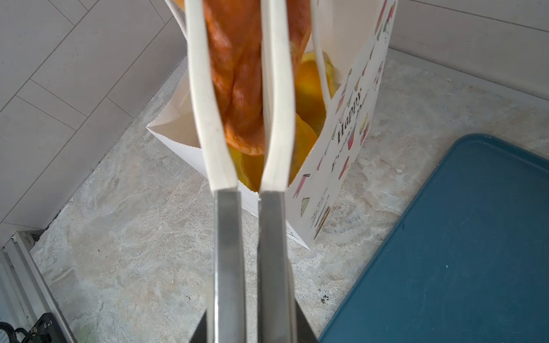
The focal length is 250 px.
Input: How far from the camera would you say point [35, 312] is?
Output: 16.5 in
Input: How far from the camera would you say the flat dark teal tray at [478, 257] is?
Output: 13.1 in
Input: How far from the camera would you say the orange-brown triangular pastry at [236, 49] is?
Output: 3.5 in
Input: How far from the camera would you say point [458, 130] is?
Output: 15.6 in
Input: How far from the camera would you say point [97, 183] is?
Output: 19.4 in
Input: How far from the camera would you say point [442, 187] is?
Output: 14.5 in
